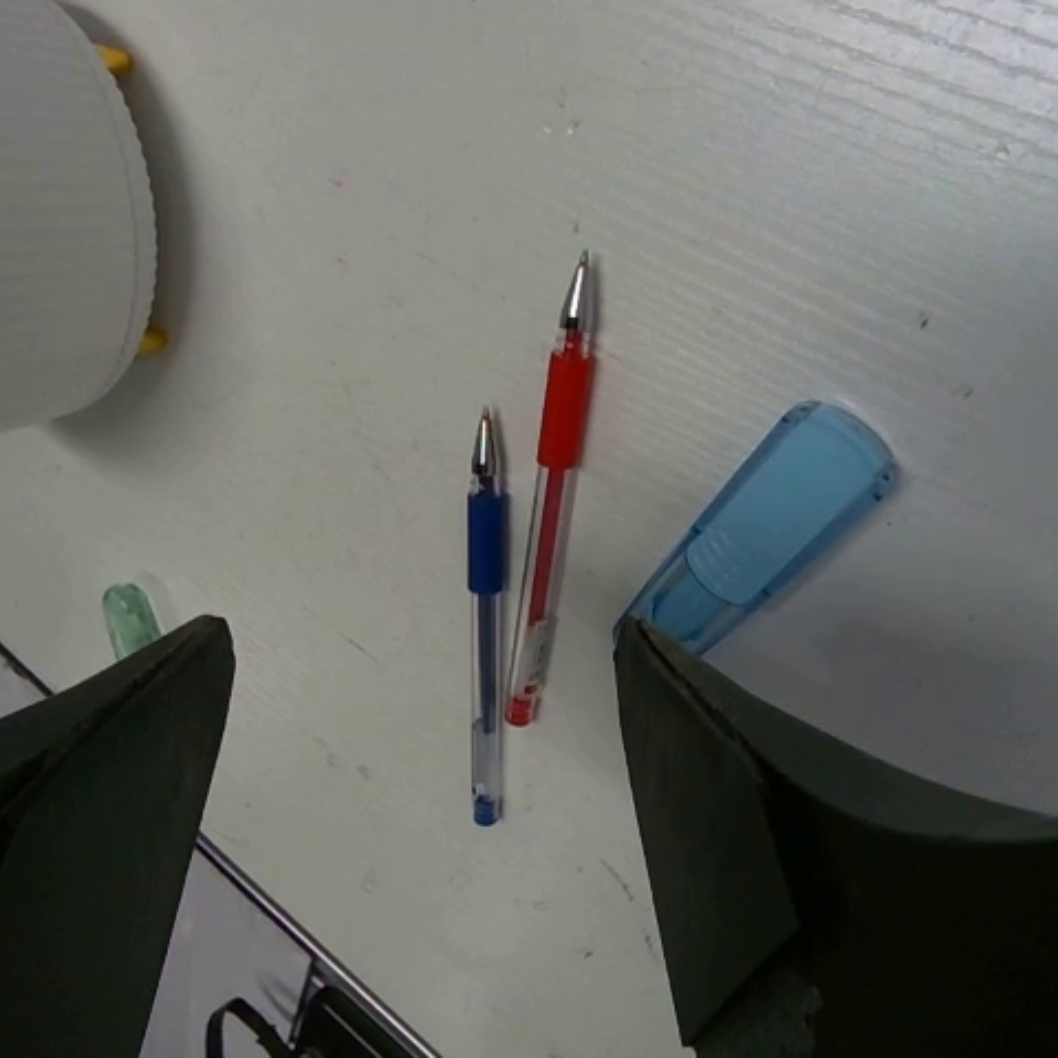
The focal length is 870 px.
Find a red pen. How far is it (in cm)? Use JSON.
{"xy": [569, 373], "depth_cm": 21.6}
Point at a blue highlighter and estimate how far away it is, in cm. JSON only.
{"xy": [818, 472], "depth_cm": 18.5}
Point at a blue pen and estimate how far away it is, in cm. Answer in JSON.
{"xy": [486, 490], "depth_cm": 24.4}
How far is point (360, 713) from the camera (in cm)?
31.3
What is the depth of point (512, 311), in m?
0.228
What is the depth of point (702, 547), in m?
0.206
